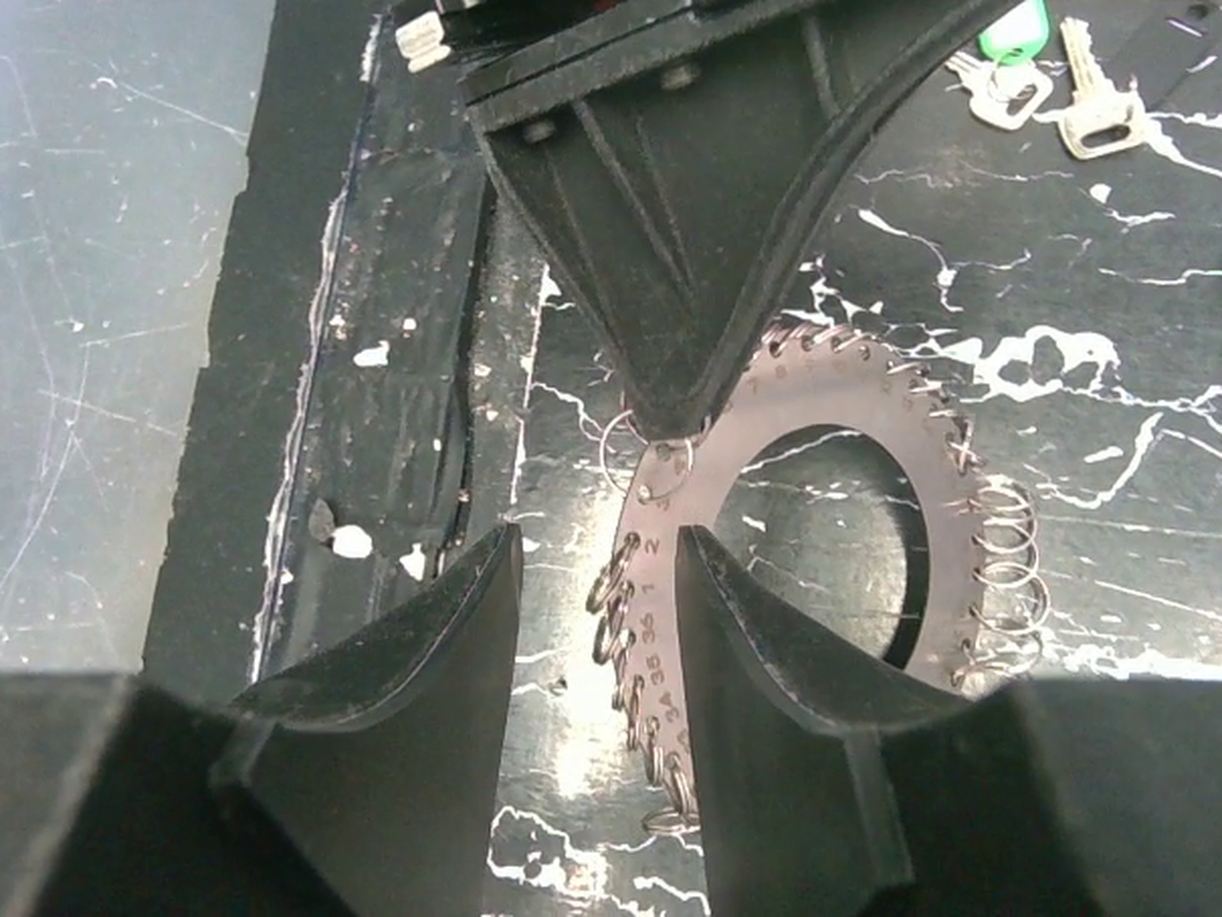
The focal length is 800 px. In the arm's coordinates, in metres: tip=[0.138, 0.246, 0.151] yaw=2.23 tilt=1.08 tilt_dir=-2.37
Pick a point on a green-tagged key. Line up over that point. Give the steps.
Green-tagged key: pixel (1014, 39)
Going straight down, the gripper lands at: (634, 558)
Gap right in the image: about 0.125 m
Gap up in the image: about 0.186 m
Image right, in the arm's axes = (cos(yaw), sin(yaw)) = (cos(2.23), sin(2.23)) = (-0.612, 0.790)
Image up, in the arm's axes = (-sin(yaw), cos(yaw)) = (-0.790, -0.612)
Move = gap right * image right + gap up * image up = 0.125 * (-0.612, 0.790) + 0.186 * (-0.790, -0.612) = (-0.223, -0.015) m
New position = tip + move = (0.138, 0.246) + (-0.223, -0.015) = (-0.085, 0.231) m
Length of the move = sqrt((-0.223)^2 + (-0.015)^2) = 0.224 m
Lined up before the move (within 0.02 m)? 0.224 >= 0.02, so no
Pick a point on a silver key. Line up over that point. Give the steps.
Silver key: pixel (996, 87)
Going straight down, the gripper lands at: (634, 558)
Gap right in the image: about 0.118 m
Gap up in the image: about 0.170 m
Image right, in the arm's axes = (cos(yaw), sin(yaw)) = (cos(2.23), sin(2.23)) = (-0.612, 0.790)
Image up, in the arm's axes = (-sin(yaw), cos(yaw)) = (-0.790, -0.612)
Move = gap right * image right + gap up * image up = 0.118 * (-0.612, 0.790) + 0.170 * (-0.790, -0.612) = (-0.207, -0.011) m
New position = tip + move = (0.138, 0.246) + (-0.207, -0.011) = (-0.069, 0.235) m
Length of the move = sqrt((-0.207)^2 + (-0.011)^2) = 0.207 m
Lined up before the move (within 0.02 m)? 0.207 >= 0.02, so no
